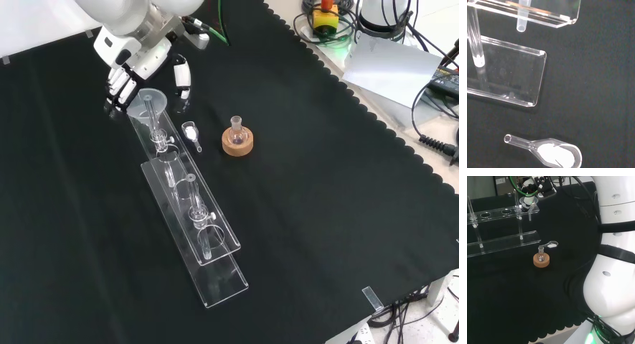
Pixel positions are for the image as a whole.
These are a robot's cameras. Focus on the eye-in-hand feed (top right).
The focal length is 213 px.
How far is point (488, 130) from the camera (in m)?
0.300
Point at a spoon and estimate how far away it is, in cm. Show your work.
Location: (554, 154)
Endpoints: (504, 139), (581, 161)
Size in pixels = sqrt((581 - 504)^2 + (161 - 139)^2) = 80 px
Real size ≈ 10.7 cm
Depth = focal length * real size / size in pixels = 213 * 10.7 / 80 = 28.5 cm
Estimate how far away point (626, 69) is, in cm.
36.1
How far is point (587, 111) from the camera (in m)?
0.326
